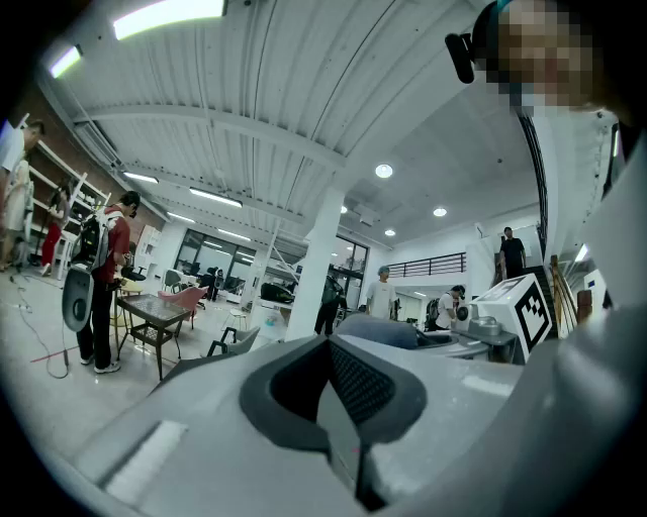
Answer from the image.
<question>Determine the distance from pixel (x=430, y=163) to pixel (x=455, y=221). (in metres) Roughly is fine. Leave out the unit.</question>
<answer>3.22</answer>
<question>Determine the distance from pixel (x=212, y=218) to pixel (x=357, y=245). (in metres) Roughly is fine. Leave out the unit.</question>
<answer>6.73</answer>
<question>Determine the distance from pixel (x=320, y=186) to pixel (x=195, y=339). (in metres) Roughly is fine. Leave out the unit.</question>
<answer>3.18</answer>
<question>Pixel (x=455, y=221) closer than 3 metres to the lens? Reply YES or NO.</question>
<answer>NO.</answer>
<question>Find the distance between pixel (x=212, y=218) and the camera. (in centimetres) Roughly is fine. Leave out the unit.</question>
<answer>438</answer>
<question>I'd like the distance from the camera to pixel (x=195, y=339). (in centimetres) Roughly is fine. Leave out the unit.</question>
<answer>181</answer>
